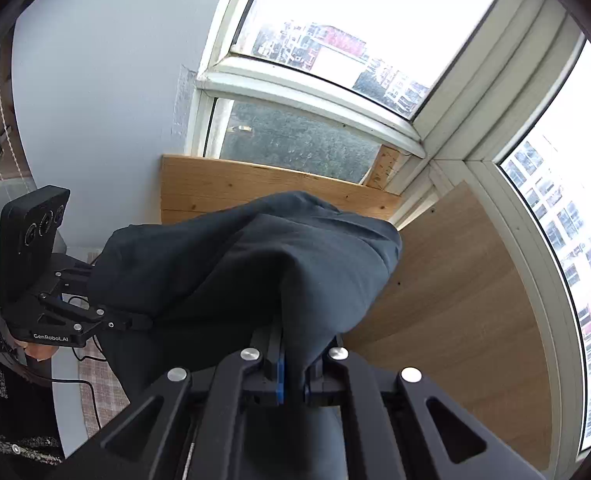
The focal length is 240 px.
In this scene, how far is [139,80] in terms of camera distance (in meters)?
0.211

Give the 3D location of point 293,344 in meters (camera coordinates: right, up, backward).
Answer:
(-0.001, -0.039, -0.084)

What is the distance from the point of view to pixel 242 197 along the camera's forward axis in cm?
39.6

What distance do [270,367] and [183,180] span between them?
13.61 inches

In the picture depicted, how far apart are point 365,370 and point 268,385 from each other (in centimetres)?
3.3

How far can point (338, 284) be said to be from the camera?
10.4 cm

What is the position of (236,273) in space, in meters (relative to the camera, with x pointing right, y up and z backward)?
(-0.029, -0.016, -0.117)

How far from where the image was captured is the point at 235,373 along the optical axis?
0.227 ft

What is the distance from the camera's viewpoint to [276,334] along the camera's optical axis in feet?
0.303

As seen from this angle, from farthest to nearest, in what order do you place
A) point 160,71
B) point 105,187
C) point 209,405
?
point 105,187, point 160,71, point 209,405

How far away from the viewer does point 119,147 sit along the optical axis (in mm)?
271

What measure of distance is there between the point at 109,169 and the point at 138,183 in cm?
5.9

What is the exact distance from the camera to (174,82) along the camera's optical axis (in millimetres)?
236

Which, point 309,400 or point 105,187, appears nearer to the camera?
point 309,400

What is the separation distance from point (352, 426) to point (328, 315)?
0.048 m

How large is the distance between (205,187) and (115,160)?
0.164m

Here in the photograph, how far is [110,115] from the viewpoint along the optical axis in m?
0.228

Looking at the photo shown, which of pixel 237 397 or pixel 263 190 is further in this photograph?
pixel 263 190

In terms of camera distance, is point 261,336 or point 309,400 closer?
point 309,400

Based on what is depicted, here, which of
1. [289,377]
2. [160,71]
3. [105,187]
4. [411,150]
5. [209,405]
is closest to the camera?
[209,405]

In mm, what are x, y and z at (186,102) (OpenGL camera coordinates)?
(-149, 191, -268)

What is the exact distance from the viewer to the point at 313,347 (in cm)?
8.2

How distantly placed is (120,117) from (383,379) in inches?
15.36
